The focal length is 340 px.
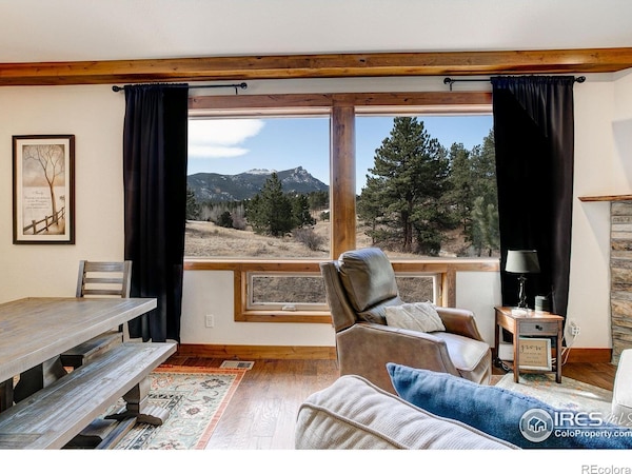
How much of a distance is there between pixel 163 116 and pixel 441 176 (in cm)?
274

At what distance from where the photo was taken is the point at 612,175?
3173 mm

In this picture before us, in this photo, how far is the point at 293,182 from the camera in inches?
137

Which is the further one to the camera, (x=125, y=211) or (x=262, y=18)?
(x=125, y=211)

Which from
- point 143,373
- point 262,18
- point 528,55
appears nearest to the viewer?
point 143,373

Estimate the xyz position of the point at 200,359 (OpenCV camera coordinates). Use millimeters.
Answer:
(-1094, 1163, 3215)

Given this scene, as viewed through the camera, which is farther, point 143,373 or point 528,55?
point 528,55

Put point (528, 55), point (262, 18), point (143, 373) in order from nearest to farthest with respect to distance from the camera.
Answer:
point (143, 373) → point (262, 18) → point (528, 55)

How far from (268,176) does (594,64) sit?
3.07 metres

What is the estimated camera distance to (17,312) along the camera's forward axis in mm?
2086

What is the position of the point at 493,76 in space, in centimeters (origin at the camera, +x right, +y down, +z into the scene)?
(164, -148, 316)

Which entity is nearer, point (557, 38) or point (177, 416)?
point (177, 416)

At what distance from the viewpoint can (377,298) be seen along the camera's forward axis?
2479 millimetres

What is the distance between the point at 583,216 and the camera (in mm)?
3180

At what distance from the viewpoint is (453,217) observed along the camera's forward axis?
340 centimetres

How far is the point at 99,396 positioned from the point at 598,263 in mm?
3998

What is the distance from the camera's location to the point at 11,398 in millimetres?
1977

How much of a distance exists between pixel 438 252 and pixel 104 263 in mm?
2989

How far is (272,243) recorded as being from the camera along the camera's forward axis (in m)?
3.47

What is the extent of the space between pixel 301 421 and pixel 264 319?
270 centimetres

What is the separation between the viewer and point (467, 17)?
246 centimetres

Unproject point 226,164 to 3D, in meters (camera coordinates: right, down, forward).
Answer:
(-0.91, -0.74, 3.49)

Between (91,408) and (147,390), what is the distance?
705 mm
